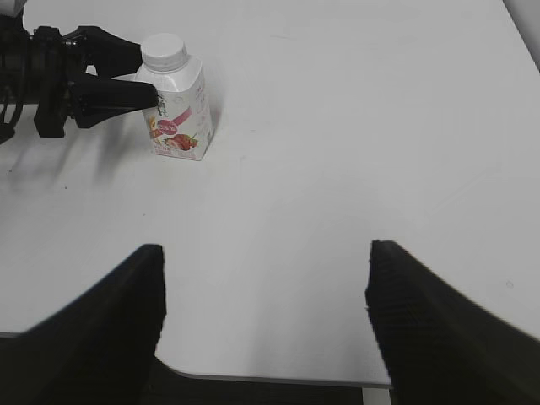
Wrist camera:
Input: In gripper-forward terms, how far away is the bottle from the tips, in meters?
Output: It's 0.281 m.
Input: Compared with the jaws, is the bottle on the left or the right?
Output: Looks like left.
